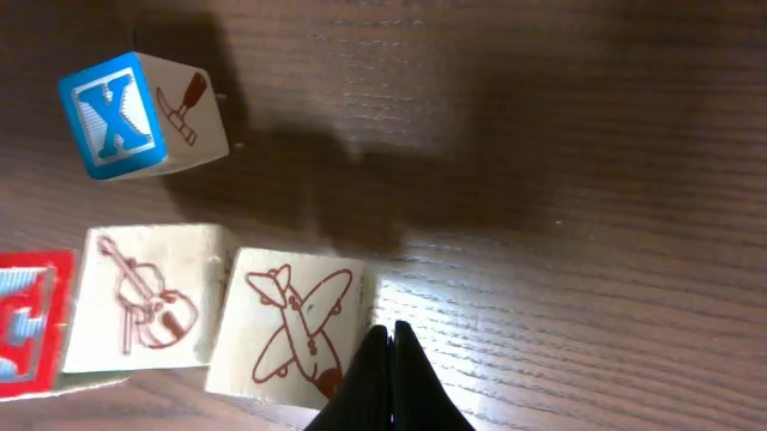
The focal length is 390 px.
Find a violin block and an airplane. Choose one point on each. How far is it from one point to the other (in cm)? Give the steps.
Violin block: at (156, 267), depth ≈ 8.5 cm
Airplane: at (300, 345), depth ≈ 8.1 cm
Offset across the image ≈ 3.6 cm
Depth offset = 8.5 - 8.1 = 0.4 cm
Straight-line distance = sqrt(offset across the image^2 + depth offset^2) = sqrt(3.6^2 + 0.4^2) = 3.6 cm
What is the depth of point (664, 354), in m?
0.115
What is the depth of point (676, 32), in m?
0.100
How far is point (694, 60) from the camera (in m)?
0.100
